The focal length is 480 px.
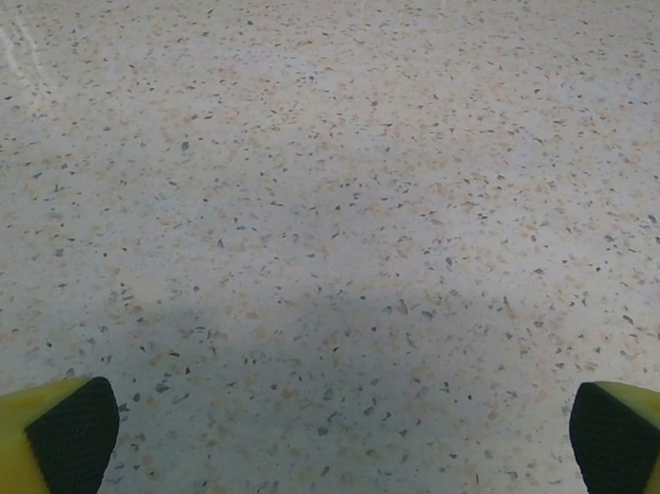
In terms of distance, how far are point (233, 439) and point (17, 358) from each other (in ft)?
0.25

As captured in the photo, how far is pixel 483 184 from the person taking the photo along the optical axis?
214mm

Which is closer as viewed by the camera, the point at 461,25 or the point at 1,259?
the point at 1,259

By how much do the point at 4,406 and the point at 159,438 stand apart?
0.08 meters

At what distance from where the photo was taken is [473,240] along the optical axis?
197 mm

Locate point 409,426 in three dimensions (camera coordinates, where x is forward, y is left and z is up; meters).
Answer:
(0.153, -0.025, -0.057)

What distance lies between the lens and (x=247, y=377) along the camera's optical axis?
159mm

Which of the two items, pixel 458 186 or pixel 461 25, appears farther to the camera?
pixel 461 25

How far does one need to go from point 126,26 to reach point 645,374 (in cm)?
30.3

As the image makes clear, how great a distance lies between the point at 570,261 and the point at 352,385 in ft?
0.34

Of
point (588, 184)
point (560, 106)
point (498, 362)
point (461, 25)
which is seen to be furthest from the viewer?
point (461, 25)

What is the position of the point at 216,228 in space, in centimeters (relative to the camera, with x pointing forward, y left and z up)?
(19.3, 4.6, 0.8)

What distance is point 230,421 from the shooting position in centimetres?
15.1

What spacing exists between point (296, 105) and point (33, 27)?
0.16 meters

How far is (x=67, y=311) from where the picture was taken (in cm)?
16.9

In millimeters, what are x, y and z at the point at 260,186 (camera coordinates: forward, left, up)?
(206, 30, 26)

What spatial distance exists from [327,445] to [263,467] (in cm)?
2.0

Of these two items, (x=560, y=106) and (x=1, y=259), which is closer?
(x=1, y=259)

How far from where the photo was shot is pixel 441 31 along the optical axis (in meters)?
0.28

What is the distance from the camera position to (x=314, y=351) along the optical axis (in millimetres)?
166

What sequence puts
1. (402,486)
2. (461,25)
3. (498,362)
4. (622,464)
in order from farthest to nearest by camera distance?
(461,25) > (498,362) > (402,486) > (622,464)

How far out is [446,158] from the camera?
222 mm

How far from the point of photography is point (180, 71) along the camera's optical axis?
248mm
